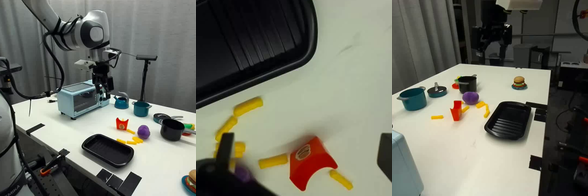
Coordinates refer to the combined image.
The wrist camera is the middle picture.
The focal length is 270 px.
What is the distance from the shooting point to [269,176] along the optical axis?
512 mm

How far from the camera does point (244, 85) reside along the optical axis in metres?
0.40

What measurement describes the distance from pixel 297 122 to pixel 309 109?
0.03 meters

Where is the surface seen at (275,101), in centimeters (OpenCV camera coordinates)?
(-3.2, 0.6, 44.9)

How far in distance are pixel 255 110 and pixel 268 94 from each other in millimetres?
38

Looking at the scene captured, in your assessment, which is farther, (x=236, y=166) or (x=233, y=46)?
(x=236, y=166)

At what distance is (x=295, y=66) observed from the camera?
40.3cm

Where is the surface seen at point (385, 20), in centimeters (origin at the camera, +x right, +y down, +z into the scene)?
(13.1, -11.4, 42.2)

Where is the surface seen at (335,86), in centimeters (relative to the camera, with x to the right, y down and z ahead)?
(6.6, -1.9, 45.4)

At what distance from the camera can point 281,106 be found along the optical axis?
17.91 inches

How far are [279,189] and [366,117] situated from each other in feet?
0.71

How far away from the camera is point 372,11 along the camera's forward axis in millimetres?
414

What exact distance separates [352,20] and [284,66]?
120 mm

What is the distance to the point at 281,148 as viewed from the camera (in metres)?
0.49

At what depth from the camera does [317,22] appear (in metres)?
0.39

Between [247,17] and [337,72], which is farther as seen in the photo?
[337,72]

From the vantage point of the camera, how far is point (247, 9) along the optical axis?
1.244 feet

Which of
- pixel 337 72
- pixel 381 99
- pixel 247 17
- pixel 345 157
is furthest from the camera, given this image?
pixel 345 157

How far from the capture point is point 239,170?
459mm

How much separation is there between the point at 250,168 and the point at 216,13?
285 millimetres

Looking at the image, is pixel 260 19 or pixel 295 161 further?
pixel 295 161

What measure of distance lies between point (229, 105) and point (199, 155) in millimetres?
120

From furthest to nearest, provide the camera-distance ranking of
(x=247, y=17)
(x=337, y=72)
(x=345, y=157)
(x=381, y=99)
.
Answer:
(x=345, y=157) > (x=381, y=99) > (x=337, y=72) > (x=247, y=17)
